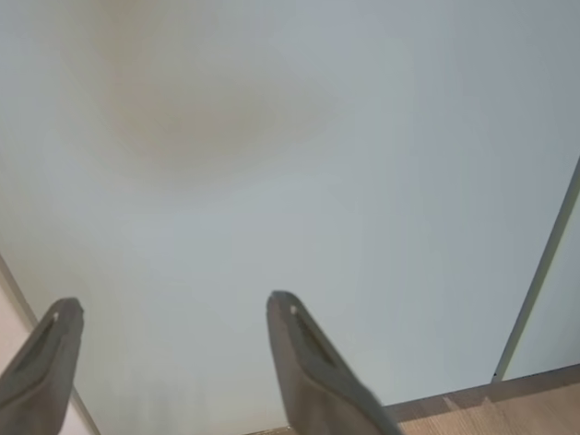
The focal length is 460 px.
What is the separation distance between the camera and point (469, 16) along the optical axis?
0.284m

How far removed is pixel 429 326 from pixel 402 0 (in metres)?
0.289

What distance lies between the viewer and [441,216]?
1.208 ft

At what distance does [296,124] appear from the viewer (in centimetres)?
28.4

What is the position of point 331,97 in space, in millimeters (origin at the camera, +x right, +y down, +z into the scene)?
(23, -70, 282)

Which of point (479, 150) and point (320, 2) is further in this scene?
point (479, 150)

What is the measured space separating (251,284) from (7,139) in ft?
0.658

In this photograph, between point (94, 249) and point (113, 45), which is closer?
point (113, 45)

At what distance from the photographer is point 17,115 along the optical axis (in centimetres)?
22.2

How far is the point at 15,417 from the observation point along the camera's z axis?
0.198 ft

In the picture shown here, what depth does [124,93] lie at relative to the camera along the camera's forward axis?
0.236 metres

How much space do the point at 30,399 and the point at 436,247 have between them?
35.6 centimetres

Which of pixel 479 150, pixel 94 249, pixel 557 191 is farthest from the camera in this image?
pixel 557 191

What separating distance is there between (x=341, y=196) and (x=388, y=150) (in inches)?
1.62

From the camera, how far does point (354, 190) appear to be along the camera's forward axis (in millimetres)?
327

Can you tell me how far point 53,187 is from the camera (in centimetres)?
25.1

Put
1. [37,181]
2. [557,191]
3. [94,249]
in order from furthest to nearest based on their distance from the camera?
1. [557,191]
2. [94,249]
3. [37,181]

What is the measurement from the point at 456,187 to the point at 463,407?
1.212 feet

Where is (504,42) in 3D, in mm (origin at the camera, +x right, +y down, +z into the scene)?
(122, -101, 302)

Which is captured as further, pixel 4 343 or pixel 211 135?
pixel 4 343

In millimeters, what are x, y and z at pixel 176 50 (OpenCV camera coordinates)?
(-59, -88, 234)

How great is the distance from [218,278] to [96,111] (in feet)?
0.503

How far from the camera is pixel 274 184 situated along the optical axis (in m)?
0.302
